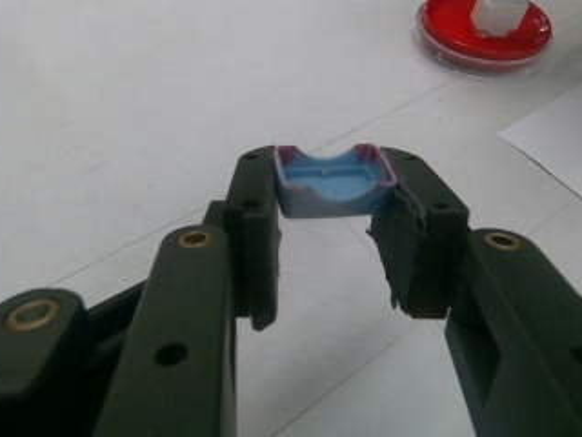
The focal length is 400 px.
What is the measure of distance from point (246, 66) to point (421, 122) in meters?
0.106

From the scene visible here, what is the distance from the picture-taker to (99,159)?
0.629 feet

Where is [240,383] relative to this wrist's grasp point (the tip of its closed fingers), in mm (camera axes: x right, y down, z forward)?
(-24, 60, 27)

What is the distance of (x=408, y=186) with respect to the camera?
90mm

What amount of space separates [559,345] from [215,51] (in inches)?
9.34

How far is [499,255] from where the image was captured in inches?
2.83

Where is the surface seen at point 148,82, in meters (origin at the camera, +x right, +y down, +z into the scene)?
(-0.080, -0.077, 0.224)

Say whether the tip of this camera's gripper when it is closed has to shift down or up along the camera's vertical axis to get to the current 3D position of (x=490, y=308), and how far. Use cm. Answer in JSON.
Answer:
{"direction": "down", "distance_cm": 2.0}

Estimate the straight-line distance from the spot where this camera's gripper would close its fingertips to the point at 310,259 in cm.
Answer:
5.7

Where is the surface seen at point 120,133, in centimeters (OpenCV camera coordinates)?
(-8.6, -4.3, 20.1)

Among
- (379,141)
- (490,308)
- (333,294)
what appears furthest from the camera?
(379,141)

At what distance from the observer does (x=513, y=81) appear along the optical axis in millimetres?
225

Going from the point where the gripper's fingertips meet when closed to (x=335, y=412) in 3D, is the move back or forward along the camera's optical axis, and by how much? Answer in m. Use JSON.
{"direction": "forward", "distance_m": 0.021}

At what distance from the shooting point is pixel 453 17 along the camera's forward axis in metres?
0.240

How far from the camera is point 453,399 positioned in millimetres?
130

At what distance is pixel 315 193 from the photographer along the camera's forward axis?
94mm

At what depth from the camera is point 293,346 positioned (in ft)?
0.462

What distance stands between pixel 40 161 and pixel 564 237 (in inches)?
9.51

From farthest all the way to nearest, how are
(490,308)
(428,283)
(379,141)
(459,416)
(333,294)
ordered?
(379,141), (333,294), (459,416), (428,283), (490,308)

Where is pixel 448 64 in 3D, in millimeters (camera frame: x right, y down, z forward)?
(94, -91, 231)

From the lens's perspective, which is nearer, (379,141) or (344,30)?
(379,141)

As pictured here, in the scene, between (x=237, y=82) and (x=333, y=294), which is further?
(x=237, y=82)

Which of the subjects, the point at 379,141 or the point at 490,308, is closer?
the point at 490,308

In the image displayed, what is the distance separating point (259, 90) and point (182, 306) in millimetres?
181

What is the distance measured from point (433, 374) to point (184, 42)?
0.751 ft

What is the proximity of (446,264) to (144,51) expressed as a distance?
0.228m

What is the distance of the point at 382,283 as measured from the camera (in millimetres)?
155
